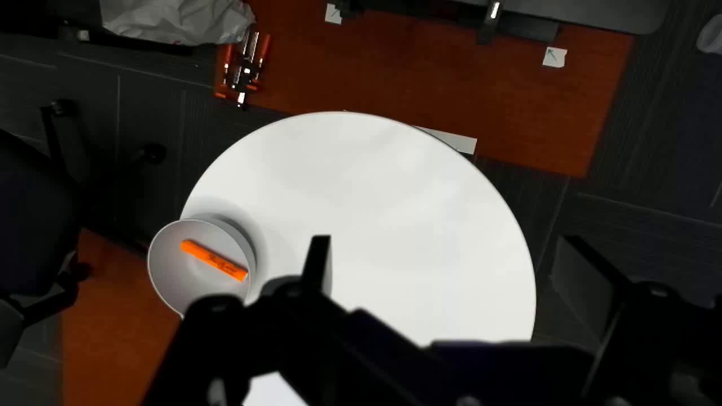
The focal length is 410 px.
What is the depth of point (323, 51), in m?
1.38
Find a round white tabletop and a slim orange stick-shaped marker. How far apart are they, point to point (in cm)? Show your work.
Round white tabletop: at (394, 198), depth ≈ 62.3 cm
Slim orange stick-shaped marker: at (215, 261), depth ≈ 68.6 cm
Gap across the image ≈ 31.1 cm
Depth gap = 68.6 - 62.3 = 6.3 cm
Total distance = √(gap across the image² + depth gap²) = √(31.1² + 6.3²) = 31.7 cm
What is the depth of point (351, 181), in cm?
62.7
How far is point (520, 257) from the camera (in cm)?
61.6
